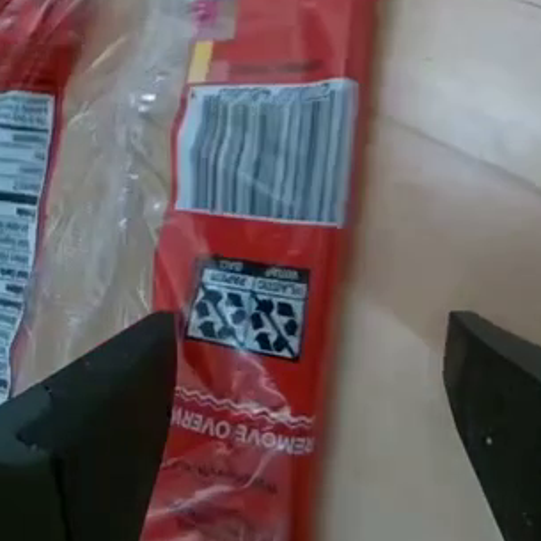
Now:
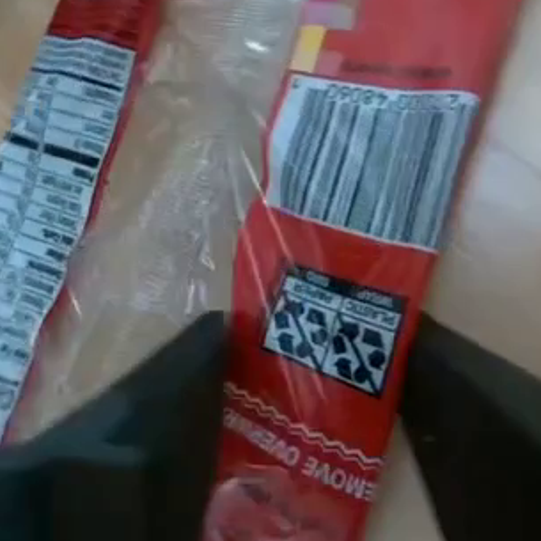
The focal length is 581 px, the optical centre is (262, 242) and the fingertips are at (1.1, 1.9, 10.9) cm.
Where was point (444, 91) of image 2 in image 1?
[319, 81]
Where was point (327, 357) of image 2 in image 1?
[247, 334]
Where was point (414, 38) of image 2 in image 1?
[287, 36]
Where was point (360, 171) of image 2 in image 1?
[257, 163]
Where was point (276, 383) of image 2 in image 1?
[200, 367]
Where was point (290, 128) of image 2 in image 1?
[192, 135]
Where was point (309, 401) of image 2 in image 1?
[233, 377]
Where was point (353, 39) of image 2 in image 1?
[237, 46]
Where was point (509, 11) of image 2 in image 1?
out of view
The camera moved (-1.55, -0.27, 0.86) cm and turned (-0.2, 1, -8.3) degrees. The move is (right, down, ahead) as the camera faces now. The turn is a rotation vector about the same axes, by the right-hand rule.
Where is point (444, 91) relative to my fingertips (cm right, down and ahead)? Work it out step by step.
In image 1: (319, 81)
Lens distortion: small
With the camera's turn undone = (319, 81) rotated by (0.2, -1, 8.3) degrees = (332, 88)
Shift in x = 332 - 444 = -112 px
Pixels from centre = 332 - 262 = 70 px
Depth = (focal length × move right - pixels from centre × move ahead) / shift = (581 × (-1.55) - 70 × 0.86) / (-112) = (-900.55 - 60.2) / (-112) = -960.75 / (-112) = 8.6 cm
Right of the camera = (x - centre x) × depth / focal length = (444 - 262) × 8.6 / 581 = 2.7 cm
Down from the camera = (y - centre y) × depth / focal length = (91 - 242) × 8.6 / 581 = -2.2 cm
Offset = (right, down, depth) - fingertips = (2.7, -2.2, 8.6) - (1.1, 1.9, 10.9) = (1.6, -4.1, -2.3) cm
Between the fingers? no
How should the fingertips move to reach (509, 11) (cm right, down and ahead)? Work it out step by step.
In image 1: out of view, so can't triangulate
Depth ≈ 9.5 cm
Right of the camera = (x - centre x) × depth / focal length = (509 - 262) × 9.5 / 581 = 4.0 cm
Down from the camera = (y - centre y) × depth / focal length = (11 - 242) × 9.5 / 581 = -3.8 cm
Offset = (right, down, depth) - fingertips = (4.0, -3.8, 9.5) - (1.1, 1.9, 10.9) = (2.9, -5.7, -1.4) cm
Between the fingers? no
